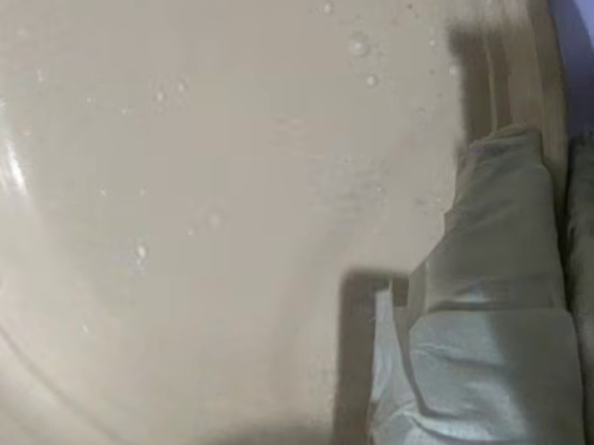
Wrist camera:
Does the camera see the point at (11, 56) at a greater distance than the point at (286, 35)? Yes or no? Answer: yes
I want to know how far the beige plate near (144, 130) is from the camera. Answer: 17.2 centimetres
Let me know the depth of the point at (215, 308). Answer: 17.6 centimetres
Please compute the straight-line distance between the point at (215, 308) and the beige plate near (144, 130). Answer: 3.9 centimetres
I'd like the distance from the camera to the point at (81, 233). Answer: 18.7 centimetres
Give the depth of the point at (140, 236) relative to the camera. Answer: 18.1 centimetres
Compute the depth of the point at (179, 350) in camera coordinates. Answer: 18.3 centimetres
